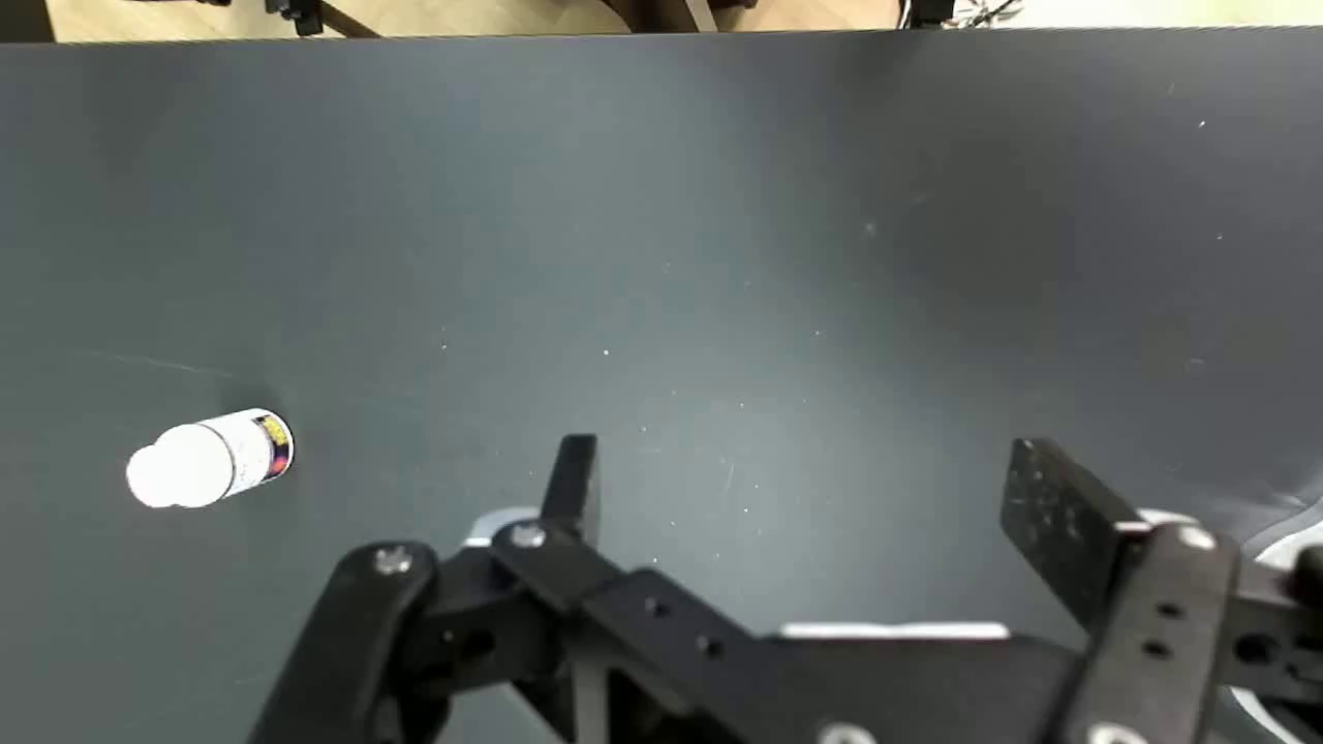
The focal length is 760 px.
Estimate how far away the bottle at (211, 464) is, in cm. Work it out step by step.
Physical size ≈ 5.6 cm
Opposite edges: (200, 421), (220, 499)
Size in the image = √((220 − 200)² + (499 − 421)²) = 81 px
Depth = focal length × physical size ÷ size in the image = 760 × 5.6 ÷ 81 = 52.5 cm
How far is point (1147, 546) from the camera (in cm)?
11.6
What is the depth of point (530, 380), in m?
0.544
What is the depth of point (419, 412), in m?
0.562
